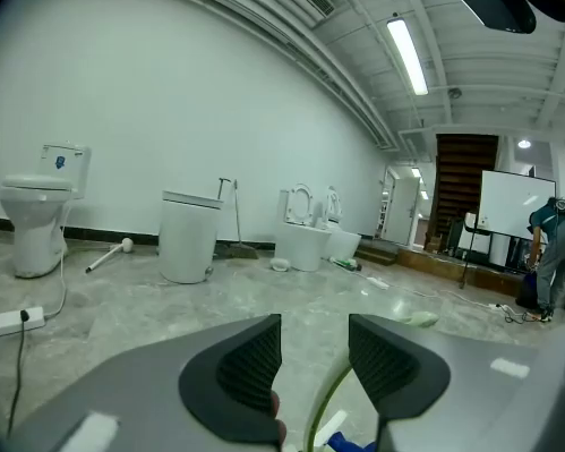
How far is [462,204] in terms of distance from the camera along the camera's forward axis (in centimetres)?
282.2

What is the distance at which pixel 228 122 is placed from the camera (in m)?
1.58

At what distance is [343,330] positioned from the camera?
64.5 centimetres

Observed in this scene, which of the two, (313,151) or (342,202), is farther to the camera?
(342,202)

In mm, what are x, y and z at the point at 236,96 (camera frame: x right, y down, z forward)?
(-522, -1312, 1545)

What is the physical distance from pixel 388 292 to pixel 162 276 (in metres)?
1.58

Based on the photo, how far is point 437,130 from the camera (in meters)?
2.14

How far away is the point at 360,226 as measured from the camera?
11.484ft

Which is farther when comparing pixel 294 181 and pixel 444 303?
pixel 294 181

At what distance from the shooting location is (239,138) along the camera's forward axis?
1685 mm

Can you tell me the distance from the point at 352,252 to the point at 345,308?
4.118 ft

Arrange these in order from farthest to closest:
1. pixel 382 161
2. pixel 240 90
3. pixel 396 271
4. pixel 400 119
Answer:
1. pixel 382 161
2. pixel 400 119
3. pixel 396 271
4. pixel 240 90

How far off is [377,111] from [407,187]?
2.82m

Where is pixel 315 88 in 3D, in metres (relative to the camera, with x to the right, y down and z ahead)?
(0.389, -2.004, 2.089)

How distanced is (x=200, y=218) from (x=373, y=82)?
3153mm

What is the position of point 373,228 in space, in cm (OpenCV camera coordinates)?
(230.3, 4.2, 394.8)

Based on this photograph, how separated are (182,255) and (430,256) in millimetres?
3214

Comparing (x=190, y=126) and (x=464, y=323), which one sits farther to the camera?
(x=190, y=126)

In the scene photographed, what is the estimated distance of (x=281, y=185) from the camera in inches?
82.86

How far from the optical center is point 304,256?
146.4 cm

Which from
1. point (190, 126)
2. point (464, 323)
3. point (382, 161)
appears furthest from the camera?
point (382, 161)

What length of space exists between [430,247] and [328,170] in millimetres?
3157

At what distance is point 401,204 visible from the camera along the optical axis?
4.16m
